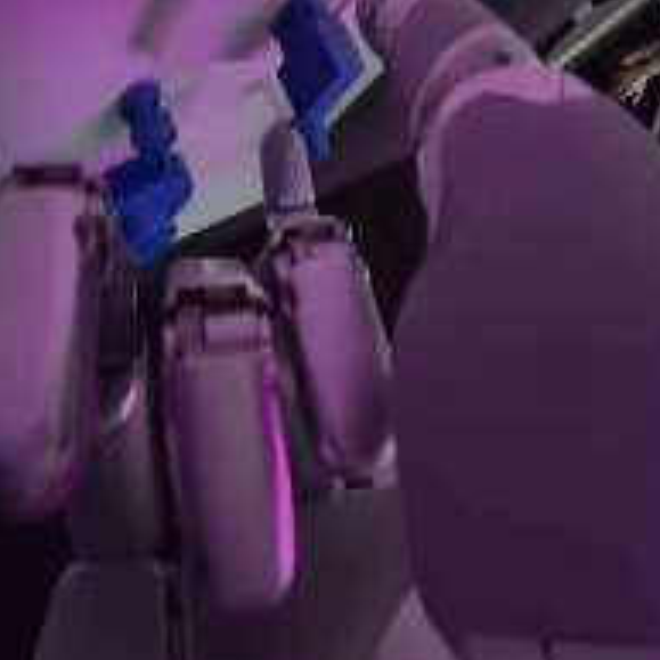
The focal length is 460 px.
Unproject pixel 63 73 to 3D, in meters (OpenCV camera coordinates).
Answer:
(-0.067, -0.046, 0.097)

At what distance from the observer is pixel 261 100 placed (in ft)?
0.622

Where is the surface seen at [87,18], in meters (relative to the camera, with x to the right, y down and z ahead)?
(-0.057, -0.052, 0.087)

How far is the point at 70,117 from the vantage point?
11.5cm

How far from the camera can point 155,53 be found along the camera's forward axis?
0.107m

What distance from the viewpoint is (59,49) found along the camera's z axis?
0.293ft

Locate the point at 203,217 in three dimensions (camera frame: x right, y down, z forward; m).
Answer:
(-0.082, -0.055, 0.290)

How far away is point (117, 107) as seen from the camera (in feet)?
0.414

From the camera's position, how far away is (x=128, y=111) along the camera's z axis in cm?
12.5

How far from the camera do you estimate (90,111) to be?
0.118m

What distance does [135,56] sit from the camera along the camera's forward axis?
110mm

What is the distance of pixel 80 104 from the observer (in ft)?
0.371
